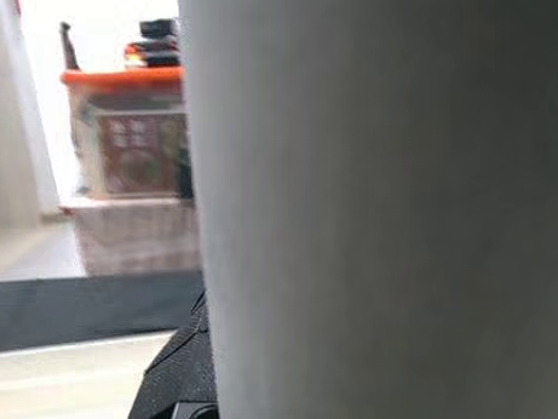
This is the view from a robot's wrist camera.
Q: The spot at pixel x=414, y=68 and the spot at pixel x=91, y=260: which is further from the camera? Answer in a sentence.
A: Out of the spot at pixel x=414, y=68 and the spot at pixel x=91, y=260, the one further from the camera is the spot at pixel x=91, y=260.
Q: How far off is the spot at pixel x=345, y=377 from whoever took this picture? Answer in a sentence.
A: The photo places the spot at pixel x=345, y=377 at a depth of 4.8 cm.
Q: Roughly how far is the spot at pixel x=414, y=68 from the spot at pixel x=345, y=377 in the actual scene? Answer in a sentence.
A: The segment joining the spot at pixel x=414, y=68 and the spot at pixel x=345, y=377 has a length of 3.0 cm.
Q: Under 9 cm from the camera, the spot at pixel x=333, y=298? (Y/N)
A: Y
